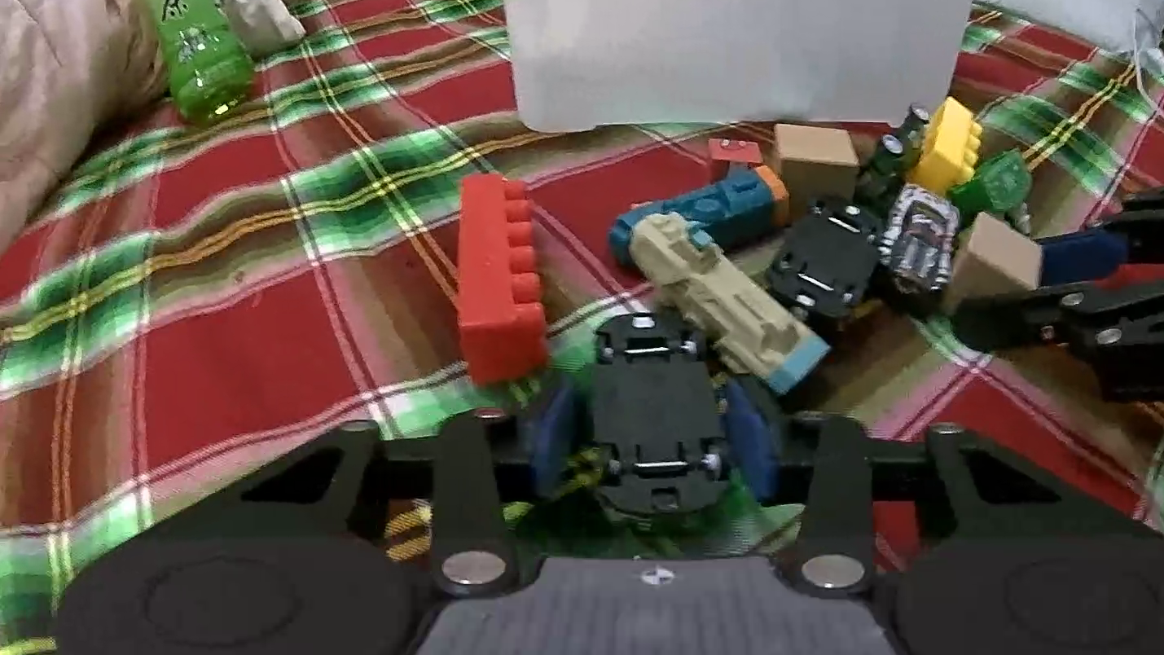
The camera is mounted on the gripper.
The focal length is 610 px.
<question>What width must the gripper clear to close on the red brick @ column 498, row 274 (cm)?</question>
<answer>2.3 centimetres.</answer>
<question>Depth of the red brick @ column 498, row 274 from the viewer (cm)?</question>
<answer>16.2 centimetres.</answer>
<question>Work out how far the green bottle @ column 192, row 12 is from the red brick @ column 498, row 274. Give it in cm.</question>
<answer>34.5 centimetres.</answer>
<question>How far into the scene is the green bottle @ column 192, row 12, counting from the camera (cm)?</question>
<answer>29.9 centimetres.</answer>
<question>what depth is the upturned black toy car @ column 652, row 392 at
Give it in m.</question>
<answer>0.142 metres.</answer>
